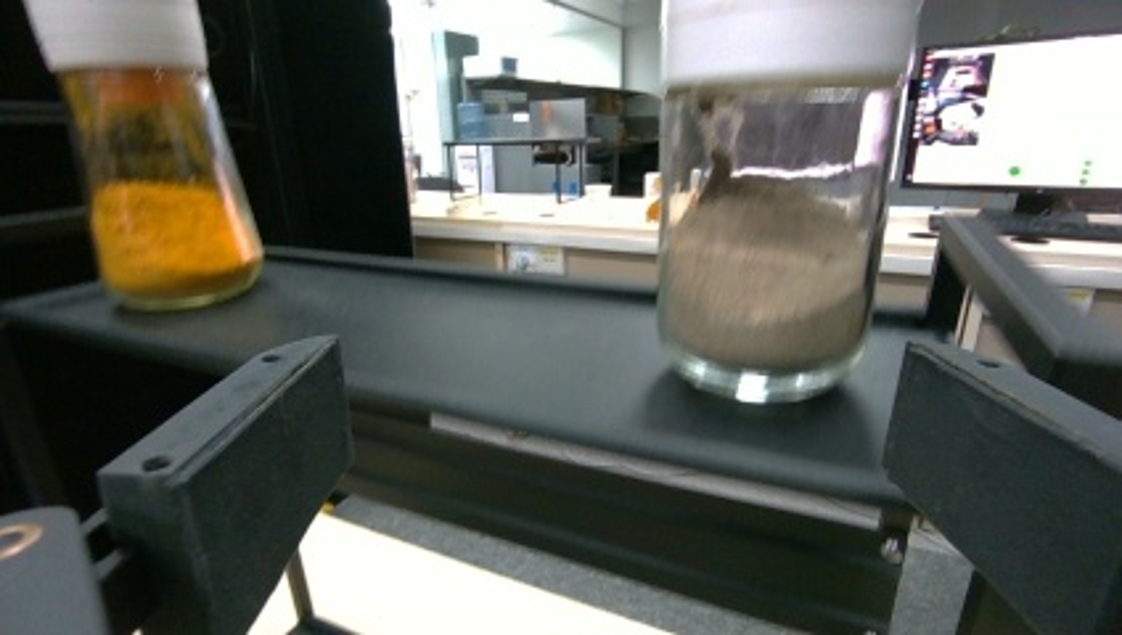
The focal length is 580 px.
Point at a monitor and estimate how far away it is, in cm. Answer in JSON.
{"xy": [1012, 112], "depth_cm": 153.4}
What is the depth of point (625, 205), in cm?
191.4
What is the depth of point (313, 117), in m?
1.264
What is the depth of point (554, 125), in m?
4.062
